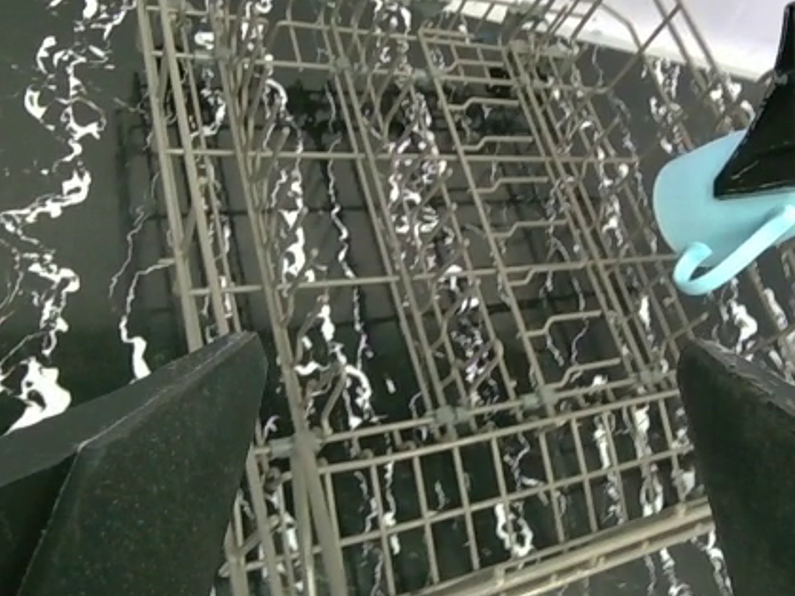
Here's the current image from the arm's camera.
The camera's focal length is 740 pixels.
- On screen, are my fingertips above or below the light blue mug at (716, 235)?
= below
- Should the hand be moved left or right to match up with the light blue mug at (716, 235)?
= right
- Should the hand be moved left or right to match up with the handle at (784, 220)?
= right
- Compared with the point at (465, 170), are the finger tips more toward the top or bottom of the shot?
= bottom
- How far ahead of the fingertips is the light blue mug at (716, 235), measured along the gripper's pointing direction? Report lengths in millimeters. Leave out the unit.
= 242
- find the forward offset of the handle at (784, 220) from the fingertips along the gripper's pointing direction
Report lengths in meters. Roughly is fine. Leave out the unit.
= 0.23
